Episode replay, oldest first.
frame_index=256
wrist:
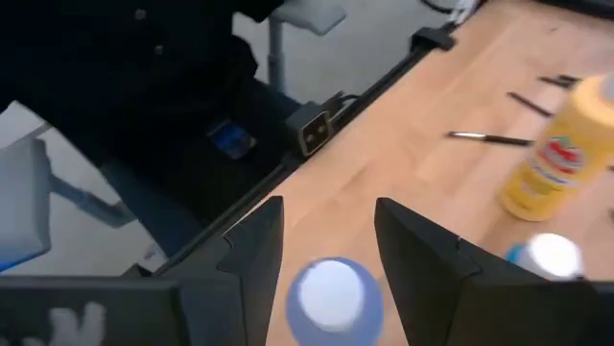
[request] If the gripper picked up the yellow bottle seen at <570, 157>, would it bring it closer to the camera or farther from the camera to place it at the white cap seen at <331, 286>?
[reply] Closer.
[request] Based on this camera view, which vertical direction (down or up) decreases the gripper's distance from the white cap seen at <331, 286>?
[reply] Down.
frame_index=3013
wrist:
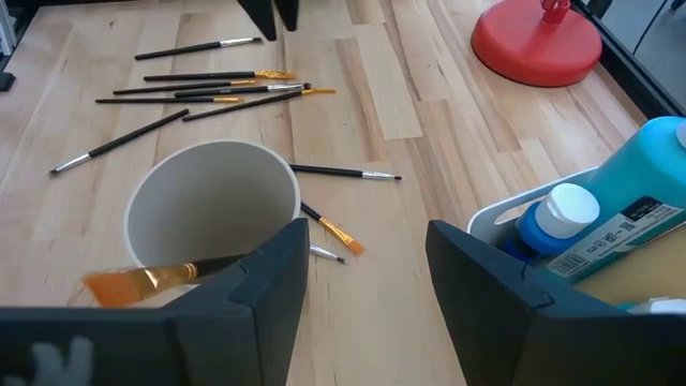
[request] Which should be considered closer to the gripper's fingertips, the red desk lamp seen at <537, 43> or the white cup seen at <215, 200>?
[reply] The white cup.
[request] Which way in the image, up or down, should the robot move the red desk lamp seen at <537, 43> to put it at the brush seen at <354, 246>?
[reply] Down.
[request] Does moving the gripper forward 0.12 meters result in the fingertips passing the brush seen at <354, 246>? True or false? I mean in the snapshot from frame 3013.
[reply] False.
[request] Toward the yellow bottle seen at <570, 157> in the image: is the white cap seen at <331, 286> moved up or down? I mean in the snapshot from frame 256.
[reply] Up.
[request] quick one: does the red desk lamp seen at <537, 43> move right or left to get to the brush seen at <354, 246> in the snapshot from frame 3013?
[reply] Left.
